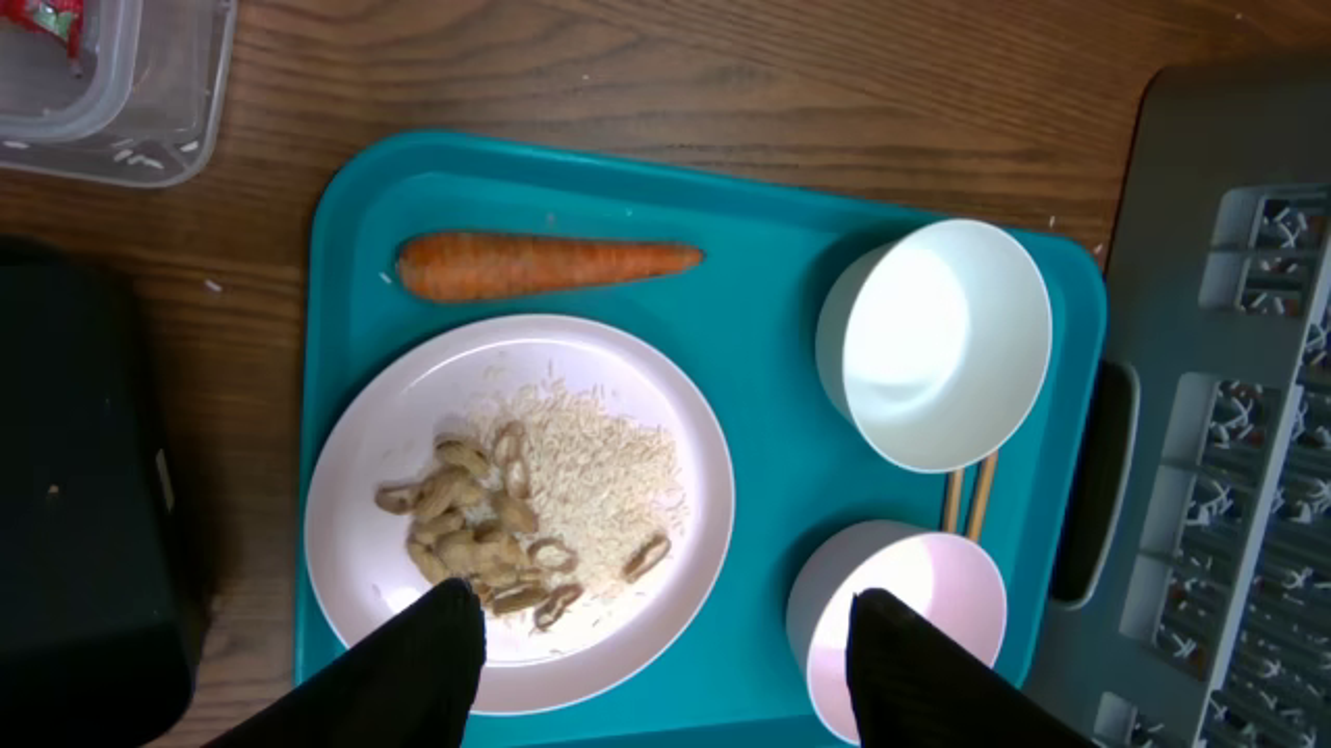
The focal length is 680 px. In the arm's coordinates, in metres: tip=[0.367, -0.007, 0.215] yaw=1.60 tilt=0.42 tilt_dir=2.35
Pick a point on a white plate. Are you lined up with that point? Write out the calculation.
White plate: at (496, 356)
Going straight down, the gripper lands at: (514, 370)
Offset right in the picture ≈ -0.008 m
Offset up in the picture ≈ 0.006 m
Picture right, in the arm's axes = (cos(yaw), sin(yaw)) = (cos(1.60), sin(1.60)) = (-0.029, 1.000)
Picture up, in the arm's axes = (-sin(yaw), cos(yaw)) = (-1.000, -0.029)
Move = offset right * picture right + offset up * picture up = -0.008 * (-0.029, 1.000) + 0.006 * (-1.000, -0.029) = (-0.006, -0.008) m
New position = tip + move = (0.367, -0.007) + (-0.006, -0.008) = (0.361, -0.015) m
Distance to move = sqrt((-0.006)^2 + (-0.008)^2) = 0.010 m
Lined up (within 0.02 m)? 0.010 < 0.02, so yes
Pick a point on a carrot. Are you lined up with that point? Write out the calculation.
Carrot: at (454, 266)
Going straight down, the gripper lands at: (514, 370)
Offset right in the picture ≈ -0.024 m
Offset up in the picture ≈ 0.045 m
Picture right, in the arm's axes = (cos(yaw), sin(yaw)) = (cos(1.60), sin(1.60)) = (-0.029, 1.000)
Picture up, in the arm's axes = (-sin(yaw), cos(yaw)) = (-1.000, -0.029)
Move = offset right * picture right + offset up * picture up = -0.024 * (-0.029, 1.000) + 0.045 * (-1.000, -0.029) = (-0.044, -0.025) m
New position = tip + move = (0.367, -0.007) + (-0.044, -0.025) = (0.323, -0.032) m
Distance to move = sqrt((-0.044)^2 + (-0.025)^2) = 0.051 m
Lined up (within 0.02 m)? 0.051 >= 0.02, so no
